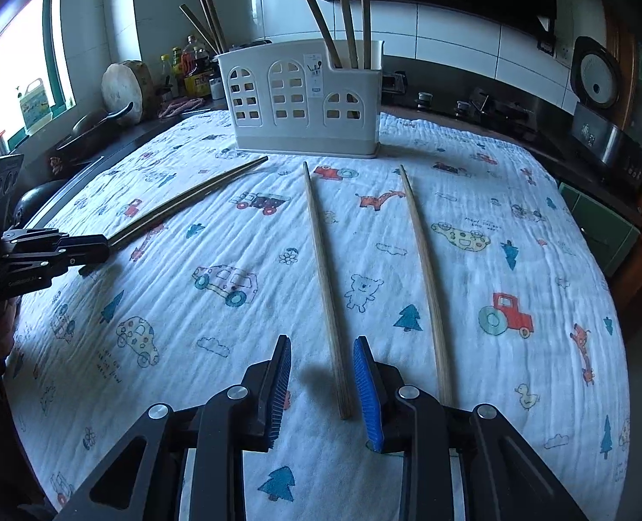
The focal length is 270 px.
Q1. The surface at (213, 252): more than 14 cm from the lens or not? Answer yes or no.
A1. yes

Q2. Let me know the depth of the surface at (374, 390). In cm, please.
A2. Looks like 7.8 cm.

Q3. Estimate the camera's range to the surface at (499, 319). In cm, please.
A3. That's 13.7 cm.

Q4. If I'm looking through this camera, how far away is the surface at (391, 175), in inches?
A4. Looks like 10.2 in.

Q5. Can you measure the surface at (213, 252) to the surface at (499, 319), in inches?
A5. It comes to 8.1 in.

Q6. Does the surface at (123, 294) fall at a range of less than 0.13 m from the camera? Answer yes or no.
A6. no

